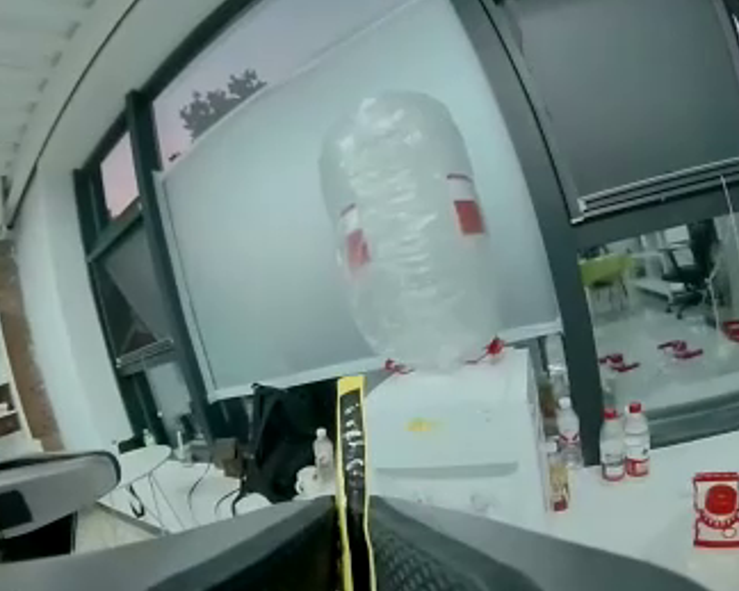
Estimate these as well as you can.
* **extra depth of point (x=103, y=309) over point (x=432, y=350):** 1.6 m.
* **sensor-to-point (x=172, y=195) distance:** 1.8 m.
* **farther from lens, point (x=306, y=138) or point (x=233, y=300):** Point (x=233, y=300).
